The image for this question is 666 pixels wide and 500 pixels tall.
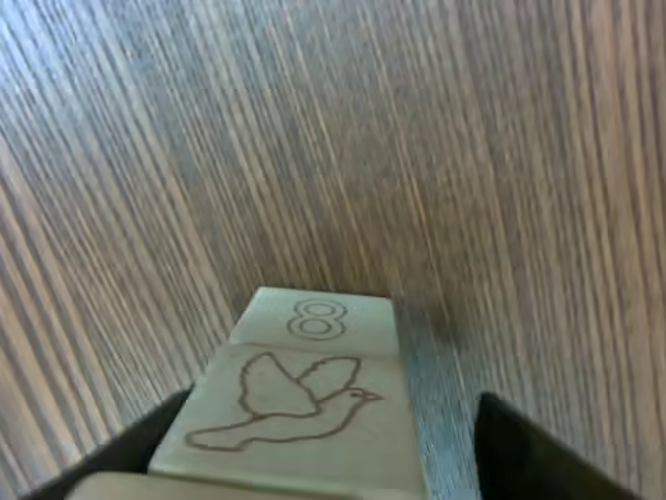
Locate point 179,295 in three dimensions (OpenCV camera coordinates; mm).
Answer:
(-36, 11, 107)

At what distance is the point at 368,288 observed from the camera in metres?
0.106

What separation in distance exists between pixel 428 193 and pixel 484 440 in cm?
5.1

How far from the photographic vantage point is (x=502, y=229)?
10.1 centimetres

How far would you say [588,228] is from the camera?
0.101 meters

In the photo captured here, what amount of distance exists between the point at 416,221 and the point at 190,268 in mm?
53

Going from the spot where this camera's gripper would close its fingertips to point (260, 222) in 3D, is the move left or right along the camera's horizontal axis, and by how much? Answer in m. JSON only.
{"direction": "left", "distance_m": 0.017}

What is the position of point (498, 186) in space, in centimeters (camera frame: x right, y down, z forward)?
(3.6, -1.4, 9.8)

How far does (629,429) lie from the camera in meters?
0.116

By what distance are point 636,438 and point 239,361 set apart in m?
0.108

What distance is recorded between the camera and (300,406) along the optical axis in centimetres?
6.7

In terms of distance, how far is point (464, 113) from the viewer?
3.70 inches

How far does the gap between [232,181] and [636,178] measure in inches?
3.49

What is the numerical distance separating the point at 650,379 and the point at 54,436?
155mm

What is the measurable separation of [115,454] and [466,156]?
0.085 metres

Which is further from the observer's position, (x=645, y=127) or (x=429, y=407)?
(x=429, y=407)

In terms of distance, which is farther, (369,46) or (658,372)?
(658,372)

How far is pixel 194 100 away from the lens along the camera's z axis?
94mm

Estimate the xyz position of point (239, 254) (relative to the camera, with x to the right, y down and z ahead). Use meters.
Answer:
(-0.021, 0.001, 0.104)

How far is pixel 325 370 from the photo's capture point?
0.247 feet

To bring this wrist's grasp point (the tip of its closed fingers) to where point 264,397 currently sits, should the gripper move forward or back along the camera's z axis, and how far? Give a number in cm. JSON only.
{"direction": "back", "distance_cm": 2.7}

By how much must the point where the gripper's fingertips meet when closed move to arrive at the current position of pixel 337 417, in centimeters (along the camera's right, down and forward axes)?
(0.0, -1.0, -3.0)

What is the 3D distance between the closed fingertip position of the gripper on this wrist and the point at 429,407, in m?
0.031

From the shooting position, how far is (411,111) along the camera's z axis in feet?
0.309
